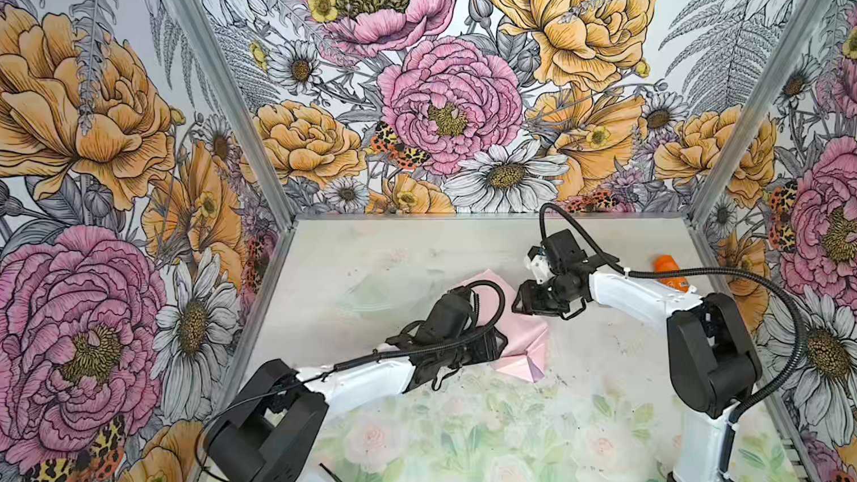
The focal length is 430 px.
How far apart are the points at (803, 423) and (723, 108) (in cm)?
72.0
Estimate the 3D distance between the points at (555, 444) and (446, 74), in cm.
81.8
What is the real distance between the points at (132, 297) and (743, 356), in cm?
92.3
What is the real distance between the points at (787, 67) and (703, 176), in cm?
33.4
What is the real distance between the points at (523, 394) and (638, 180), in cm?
68.0
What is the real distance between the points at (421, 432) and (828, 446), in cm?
78.2
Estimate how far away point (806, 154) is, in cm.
88.7
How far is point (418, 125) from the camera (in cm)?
106.7
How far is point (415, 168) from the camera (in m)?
1.169
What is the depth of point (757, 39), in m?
0.920
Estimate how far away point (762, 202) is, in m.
1.016
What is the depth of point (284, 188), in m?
1.217
